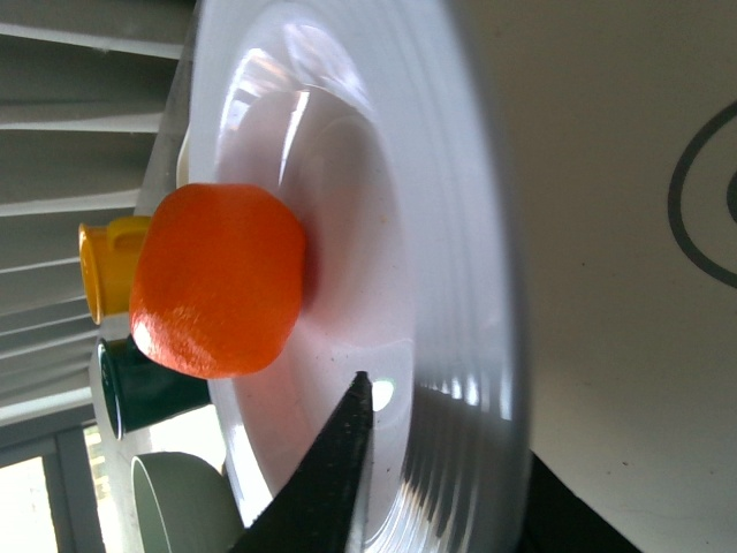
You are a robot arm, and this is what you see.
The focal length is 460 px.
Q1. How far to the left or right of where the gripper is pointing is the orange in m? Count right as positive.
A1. -0.054

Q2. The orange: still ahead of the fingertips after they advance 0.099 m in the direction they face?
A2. no

